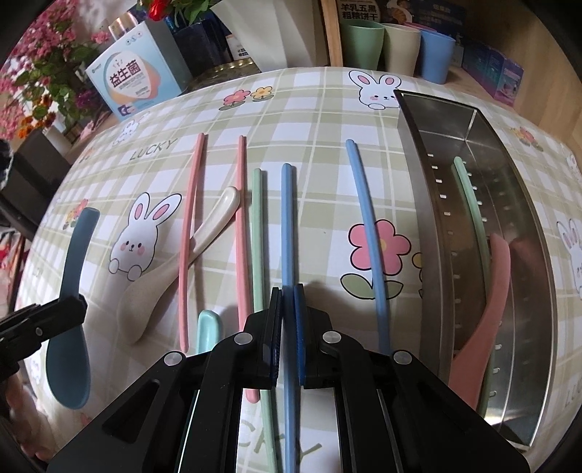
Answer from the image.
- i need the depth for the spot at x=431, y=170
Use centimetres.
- Estimated at 10.4 centimetres.
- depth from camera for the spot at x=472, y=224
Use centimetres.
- About 12.4 centimetres from the camera.
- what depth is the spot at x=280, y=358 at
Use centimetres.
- The spot at x=280, y=358 sits about 11.3 centimetres away.
